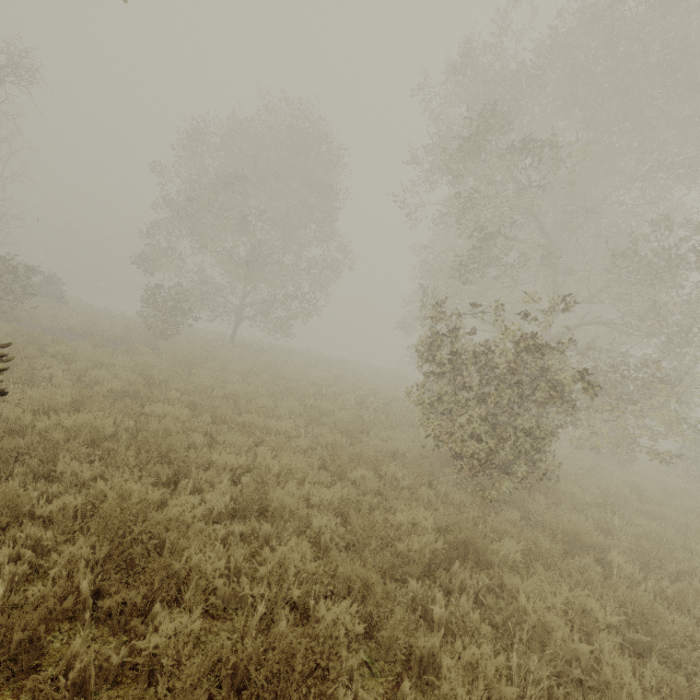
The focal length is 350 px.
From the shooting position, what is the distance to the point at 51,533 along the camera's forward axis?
3.39 m

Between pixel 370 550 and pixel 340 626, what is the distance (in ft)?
4.34

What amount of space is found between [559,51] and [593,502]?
1574cm

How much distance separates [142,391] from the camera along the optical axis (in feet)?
26.2

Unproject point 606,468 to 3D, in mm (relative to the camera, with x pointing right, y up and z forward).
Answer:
(8857, -4098, 12086)

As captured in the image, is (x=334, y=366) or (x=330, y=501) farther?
(x=334, y=366)

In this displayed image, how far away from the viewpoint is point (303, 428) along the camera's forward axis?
8586 mm

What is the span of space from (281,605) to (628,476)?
1151 centimetres

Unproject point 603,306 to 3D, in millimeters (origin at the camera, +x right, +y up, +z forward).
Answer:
(14469, 2469, 20000)

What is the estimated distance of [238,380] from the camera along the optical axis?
1293 centimetres

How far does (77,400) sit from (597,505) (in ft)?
38.9

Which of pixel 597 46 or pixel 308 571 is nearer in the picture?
pixel 308 571

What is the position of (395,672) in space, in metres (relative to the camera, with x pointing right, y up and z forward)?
(0.41, -2.88, 3.13)

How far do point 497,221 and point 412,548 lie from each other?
9.59 m

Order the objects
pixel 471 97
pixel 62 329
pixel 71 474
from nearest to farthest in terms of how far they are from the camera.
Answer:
pixel 71 474, pixel 471 97, pixel 62 329

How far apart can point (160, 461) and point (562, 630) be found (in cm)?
538

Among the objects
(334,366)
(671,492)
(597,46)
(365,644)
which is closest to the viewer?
(365,644)

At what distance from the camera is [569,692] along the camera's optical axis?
3219 millimetres

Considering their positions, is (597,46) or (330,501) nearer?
(330,501)

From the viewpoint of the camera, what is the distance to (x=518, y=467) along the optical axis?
241 inches

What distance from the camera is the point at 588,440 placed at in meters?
9.94

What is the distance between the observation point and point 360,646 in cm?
305
